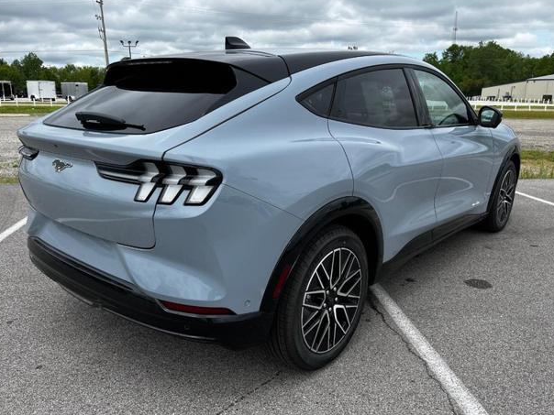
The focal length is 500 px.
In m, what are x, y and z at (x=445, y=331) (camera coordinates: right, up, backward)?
(1.07, -0.79, -3.17)

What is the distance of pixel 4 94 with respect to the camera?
216ft

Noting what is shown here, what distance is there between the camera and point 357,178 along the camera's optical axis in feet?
8.80

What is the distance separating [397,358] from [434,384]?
278 mm

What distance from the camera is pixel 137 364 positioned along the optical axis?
9.06 ft

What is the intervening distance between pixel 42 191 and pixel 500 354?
8.95 ft

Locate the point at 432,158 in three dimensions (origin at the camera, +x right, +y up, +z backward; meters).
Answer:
(1.07, 0.34, -3.44)

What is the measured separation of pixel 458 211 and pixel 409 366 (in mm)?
1671

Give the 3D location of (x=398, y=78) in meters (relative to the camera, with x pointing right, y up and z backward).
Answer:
(0.83, 0.89, -3.42)

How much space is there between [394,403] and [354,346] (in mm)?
559

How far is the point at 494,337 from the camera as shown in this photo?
3091 millimetres

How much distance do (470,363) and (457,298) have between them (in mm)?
910

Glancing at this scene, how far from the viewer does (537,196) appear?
7.15 metres

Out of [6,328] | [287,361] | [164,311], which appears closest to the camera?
[164,311]

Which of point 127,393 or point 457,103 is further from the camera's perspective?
point 457,103

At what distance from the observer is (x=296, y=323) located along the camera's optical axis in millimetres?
2464

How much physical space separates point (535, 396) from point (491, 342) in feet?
1.78

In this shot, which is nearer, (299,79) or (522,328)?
(299,79)

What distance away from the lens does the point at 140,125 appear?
7.63 ft

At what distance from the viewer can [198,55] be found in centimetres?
277

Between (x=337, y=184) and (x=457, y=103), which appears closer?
(x=337, y=184)

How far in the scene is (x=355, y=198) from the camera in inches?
105

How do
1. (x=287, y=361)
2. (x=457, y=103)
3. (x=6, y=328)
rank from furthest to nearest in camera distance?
(x=457, y=103)
(x=6, y=328)
(x=287, y=361)
